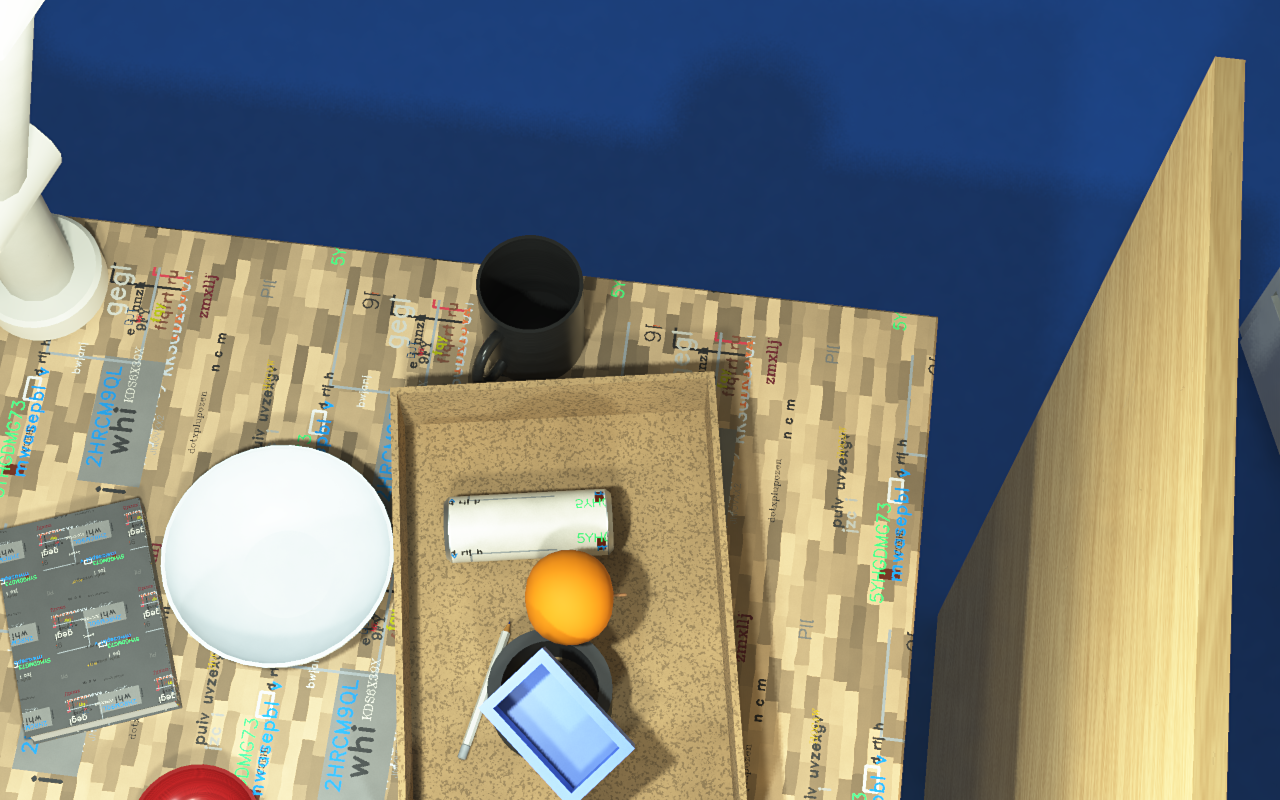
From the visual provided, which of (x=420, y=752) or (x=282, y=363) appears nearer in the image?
(x=420, y=752)

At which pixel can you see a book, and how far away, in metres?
(86,621), 1.762 metres

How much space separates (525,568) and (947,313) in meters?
1.212

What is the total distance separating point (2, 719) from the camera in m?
1.758

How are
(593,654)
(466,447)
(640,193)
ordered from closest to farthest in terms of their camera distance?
(593,654) < (466,447) < (640,193)

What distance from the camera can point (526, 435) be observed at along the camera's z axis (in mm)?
1847

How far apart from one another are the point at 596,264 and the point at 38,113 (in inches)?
30.59

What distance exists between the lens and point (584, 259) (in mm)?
2907

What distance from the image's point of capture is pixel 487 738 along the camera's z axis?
175.4 centimetres

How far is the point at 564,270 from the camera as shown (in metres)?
1.830

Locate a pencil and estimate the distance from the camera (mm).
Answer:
(481, 698), 1759 mm

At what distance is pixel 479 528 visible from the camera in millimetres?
1763

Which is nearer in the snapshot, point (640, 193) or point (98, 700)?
point (98, 700)

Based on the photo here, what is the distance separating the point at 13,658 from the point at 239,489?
0.219 metres

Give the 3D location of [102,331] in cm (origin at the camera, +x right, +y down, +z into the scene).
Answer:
(-45.3, -5.8, 188.0)

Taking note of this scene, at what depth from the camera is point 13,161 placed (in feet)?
5.277

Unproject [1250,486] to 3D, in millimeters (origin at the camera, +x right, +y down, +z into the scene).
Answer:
(768, 109, 2804)

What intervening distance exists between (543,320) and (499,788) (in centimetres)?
39.8

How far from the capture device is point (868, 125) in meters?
2.984
